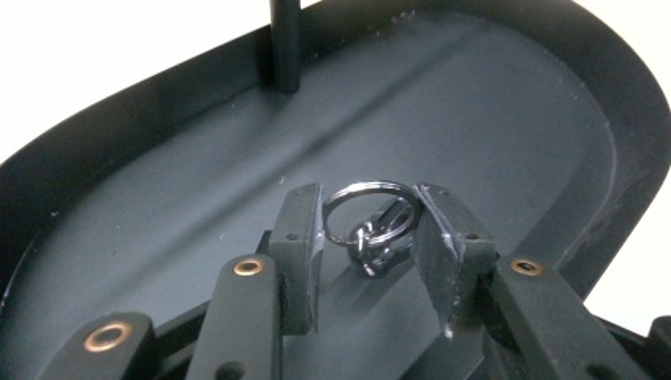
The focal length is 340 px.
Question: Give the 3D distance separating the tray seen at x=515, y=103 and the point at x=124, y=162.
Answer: about 0.189 m

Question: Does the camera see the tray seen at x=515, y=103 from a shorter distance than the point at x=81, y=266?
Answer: nope

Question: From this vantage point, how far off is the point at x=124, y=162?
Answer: about 0.138 m

